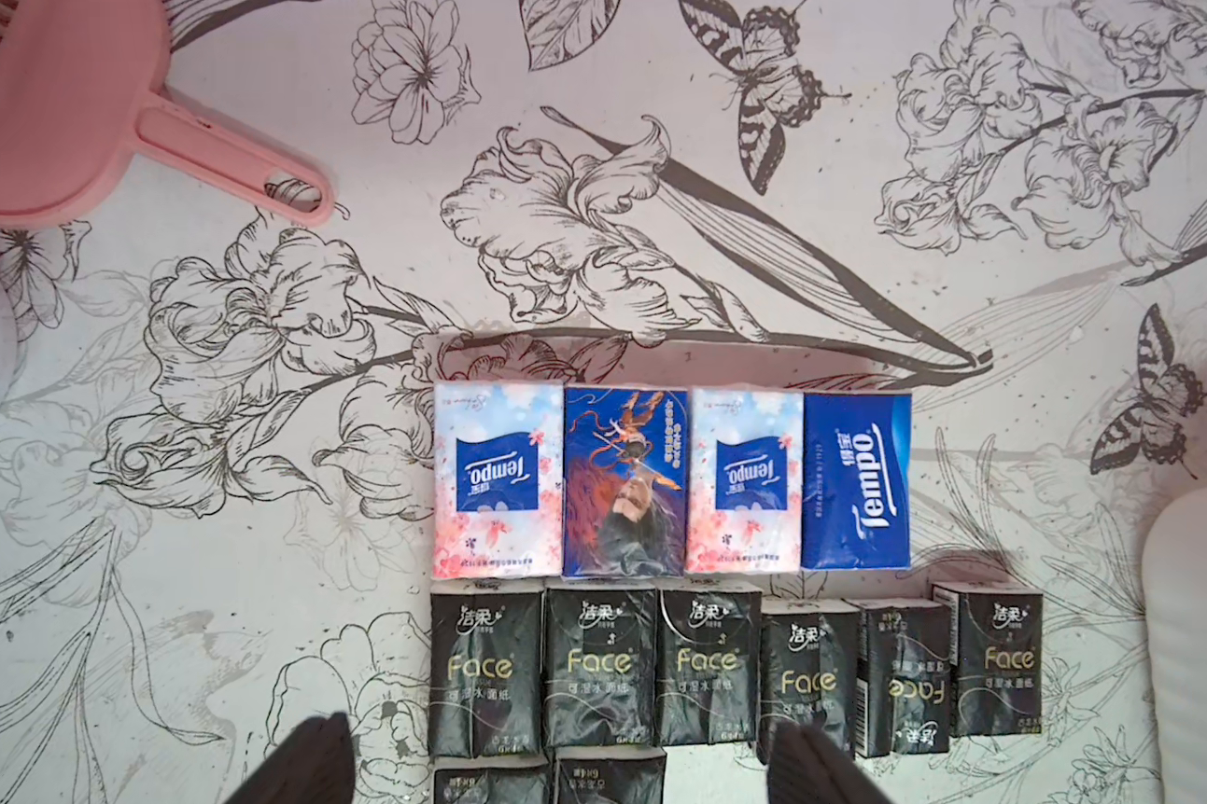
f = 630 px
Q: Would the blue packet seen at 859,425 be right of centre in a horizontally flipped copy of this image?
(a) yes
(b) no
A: b
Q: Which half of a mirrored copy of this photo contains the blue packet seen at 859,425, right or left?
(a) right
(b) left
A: b
